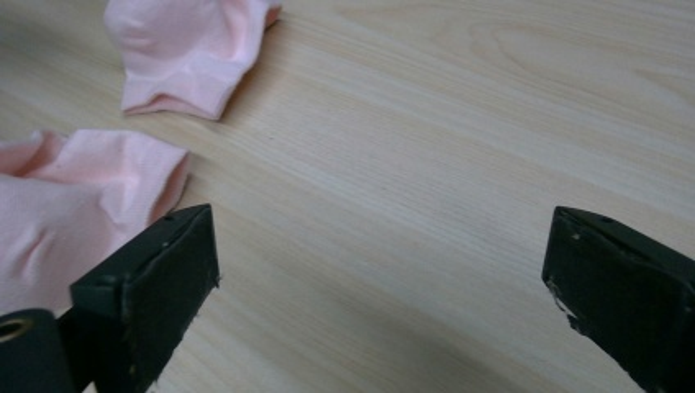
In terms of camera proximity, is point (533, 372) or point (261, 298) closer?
point (533, 372)

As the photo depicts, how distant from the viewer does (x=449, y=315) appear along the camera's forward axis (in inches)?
5.32

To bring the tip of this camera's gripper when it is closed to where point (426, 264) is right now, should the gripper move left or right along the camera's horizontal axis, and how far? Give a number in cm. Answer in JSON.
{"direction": "right", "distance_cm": 2.4}

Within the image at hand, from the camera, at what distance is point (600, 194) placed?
5.83 inches

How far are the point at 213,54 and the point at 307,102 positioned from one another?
61 millimetres

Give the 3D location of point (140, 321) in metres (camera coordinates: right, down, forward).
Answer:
(-0.035, 0.021, 0.060)

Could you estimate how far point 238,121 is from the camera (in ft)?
0.604

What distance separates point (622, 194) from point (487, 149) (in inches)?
2.22

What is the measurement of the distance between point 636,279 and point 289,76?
174 mm

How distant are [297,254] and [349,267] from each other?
2.3 centimetres

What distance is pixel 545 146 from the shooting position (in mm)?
160

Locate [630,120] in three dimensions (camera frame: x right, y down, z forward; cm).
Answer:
(12.9, -3.5, 16.1)

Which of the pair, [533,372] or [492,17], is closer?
[533,372]

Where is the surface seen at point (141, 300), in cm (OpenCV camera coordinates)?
(-3.5, 1.8, 6.0)

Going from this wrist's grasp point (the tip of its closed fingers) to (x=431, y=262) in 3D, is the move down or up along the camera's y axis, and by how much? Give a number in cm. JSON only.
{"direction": "down", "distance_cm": 2.0}

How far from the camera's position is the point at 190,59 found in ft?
0.642

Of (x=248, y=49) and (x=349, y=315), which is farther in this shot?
(x=248, y=49)

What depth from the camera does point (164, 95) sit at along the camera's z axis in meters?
0.187

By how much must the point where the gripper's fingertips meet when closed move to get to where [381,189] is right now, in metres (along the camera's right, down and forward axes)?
(0.006, -0.010, 0.047)

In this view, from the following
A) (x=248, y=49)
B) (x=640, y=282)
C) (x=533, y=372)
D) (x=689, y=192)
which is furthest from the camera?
(x=248, y=49)

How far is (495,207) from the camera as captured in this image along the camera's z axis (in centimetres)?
15.1

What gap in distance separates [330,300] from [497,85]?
0.429 feet

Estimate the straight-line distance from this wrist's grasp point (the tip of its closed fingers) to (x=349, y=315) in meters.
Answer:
0.049

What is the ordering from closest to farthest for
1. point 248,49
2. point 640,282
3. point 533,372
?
point 640,282 → point 533,372 → point 248,49

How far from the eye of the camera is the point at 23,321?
5.1 centimetres

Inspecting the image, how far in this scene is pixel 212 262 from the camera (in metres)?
0.085

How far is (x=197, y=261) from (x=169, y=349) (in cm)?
1.8
